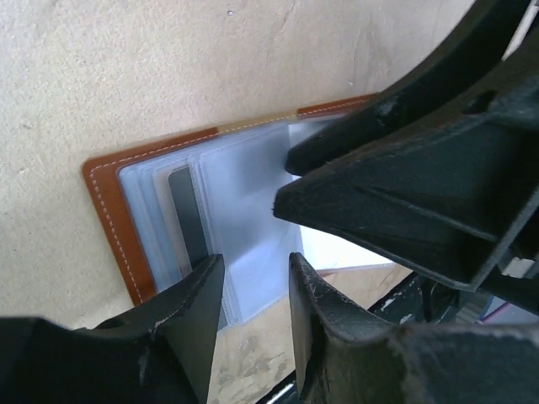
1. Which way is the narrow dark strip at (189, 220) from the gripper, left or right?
Left.
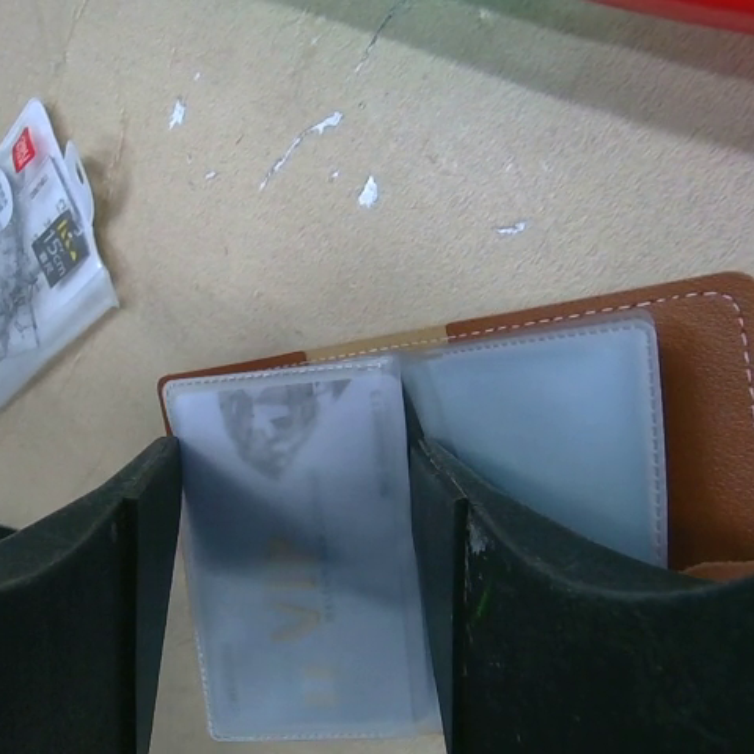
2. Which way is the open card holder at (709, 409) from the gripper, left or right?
Right.
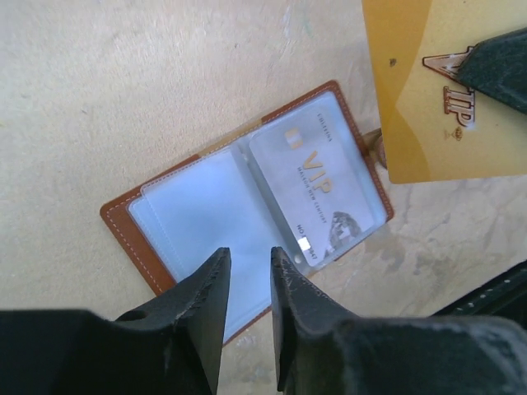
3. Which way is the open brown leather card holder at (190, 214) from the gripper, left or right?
Left.
